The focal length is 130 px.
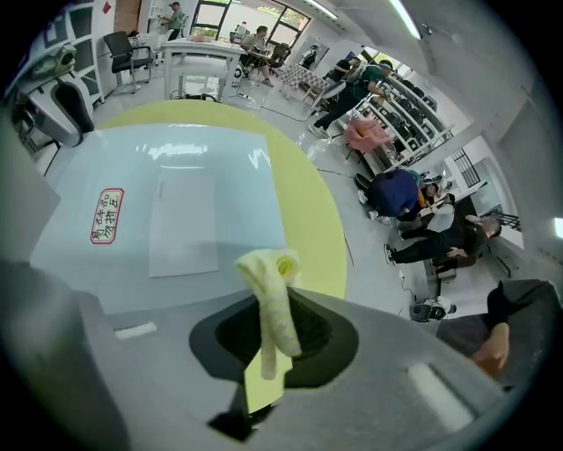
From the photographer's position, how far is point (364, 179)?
198.7 cm

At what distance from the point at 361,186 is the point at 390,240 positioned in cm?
107.3

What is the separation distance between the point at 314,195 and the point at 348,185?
1914 mm

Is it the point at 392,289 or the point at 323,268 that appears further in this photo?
the point at 392,289

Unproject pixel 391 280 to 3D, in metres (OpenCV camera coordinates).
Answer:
(1.683, 0.872, 1.537)

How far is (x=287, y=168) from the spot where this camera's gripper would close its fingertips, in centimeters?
22.3

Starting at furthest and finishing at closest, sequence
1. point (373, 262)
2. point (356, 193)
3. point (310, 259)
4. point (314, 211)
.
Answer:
point (356, 193) → point (373, 262) → point (314, 211) → point (310, 259)

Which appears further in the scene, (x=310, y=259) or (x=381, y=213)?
(x=381, y=213)

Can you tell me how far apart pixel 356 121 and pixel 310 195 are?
289.1 cm

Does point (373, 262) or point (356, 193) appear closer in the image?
point (373, 262)

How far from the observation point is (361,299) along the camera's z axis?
1.18 meters

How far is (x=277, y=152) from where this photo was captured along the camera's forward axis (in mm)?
264

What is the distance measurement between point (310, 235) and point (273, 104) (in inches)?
106.23

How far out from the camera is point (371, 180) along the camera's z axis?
2408 mm

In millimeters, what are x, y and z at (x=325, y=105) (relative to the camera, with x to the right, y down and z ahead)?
(1289, -3217, 2847)

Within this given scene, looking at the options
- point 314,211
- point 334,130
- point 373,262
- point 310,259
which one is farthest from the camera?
point 334,130

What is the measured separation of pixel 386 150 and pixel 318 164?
5.707 feet

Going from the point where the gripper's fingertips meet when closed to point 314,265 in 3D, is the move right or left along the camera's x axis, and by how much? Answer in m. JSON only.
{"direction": "right", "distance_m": 0.067}

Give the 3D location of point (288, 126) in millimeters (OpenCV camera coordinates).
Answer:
(149, -1448, 1756)

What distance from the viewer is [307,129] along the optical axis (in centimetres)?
198.3

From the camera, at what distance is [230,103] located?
1.44 meters

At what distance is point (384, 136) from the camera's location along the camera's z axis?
188.9cm

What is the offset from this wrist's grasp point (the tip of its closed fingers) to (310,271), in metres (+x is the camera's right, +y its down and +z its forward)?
(0.060, 0.027, 0.096)

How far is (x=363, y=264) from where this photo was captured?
135.9 centimetres

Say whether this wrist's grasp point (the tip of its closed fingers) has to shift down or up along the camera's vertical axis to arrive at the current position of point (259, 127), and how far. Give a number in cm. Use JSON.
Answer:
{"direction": "up", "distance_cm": 27.6}

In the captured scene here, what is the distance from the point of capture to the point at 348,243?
1359 mm

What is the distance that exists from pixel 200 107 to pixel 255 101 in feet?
7.46
